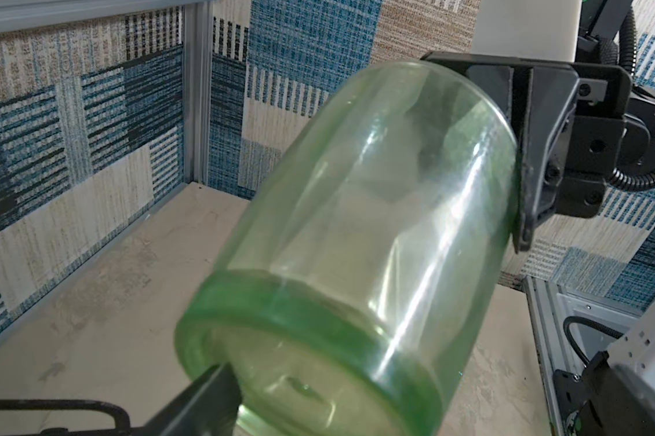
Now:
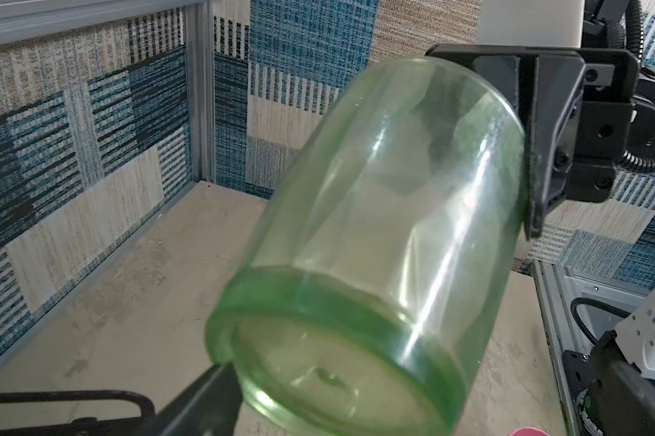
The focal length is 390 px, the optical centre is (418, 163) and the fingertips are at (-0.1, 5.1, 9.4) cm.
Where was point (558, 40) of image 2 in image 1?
[552, 54]
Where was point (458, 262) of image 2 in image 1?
[441, 274]
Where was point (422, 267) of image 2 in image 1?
[403, 278]
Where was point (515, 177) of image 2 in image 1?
[505, 188]
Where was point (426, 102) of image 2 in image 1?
[418, 108]
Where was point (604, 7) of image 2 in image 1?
[598, 24]
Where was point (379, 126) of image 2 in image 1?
[368, 129]
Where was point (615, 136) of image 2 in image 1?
[606, 152]
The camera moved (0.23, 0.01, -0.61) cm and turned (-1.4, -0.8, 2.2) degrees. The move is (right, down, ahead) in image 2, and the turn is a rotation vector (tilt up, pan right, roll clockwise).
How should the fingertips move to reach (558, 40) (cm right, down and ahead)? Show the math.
Match in image 1: (552, 54)
Lens distortion: small
Without the rotation = (552, 54) rotated by (1.4, 0.8, -2.2) degrees = (555, 38)
Parallax in x = 555 - 558 = -3 px, too small to triangulate
Depth by eye: about 18.4 cm
Right of the camera: about 6.7 cm
Down from the camera: about -5.4 cm
Offset = (right, down, depth) - fingertips = (6.7, -5.4, 18.4) - (-0.1, 5.1, 9.4) = (6.8, -10.5, 9.0) cm
Between the fingers? no
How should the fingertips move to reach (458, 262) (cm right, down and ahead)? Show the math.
Match in image 1: (441, 274)
Lens distortion: small
Without the rotation = (441, 274) rotated by (1.4, 0.8, -2.2) degrees = (450, 263)
Parallax in x = 450 - 458 = -8 px, too small to triangulate
Depth by eye: about 9.2 cm
Right of the camera = (x - centre x) * depth / focal length = (458 - 418) * 9.2 / 390 = 0.9 cm
Down from the camera = (y - centre y) * depth / focal length = (262 - 163) * 9.2 / 390 = 2.3 cm
Offset = (right, down, depth) - fingertips = (0.9, 2.3, 9.2) - (-0.1, 5.1, 9.4) = (1.0, -2.8, -0.2) cm
Between the fingers? no
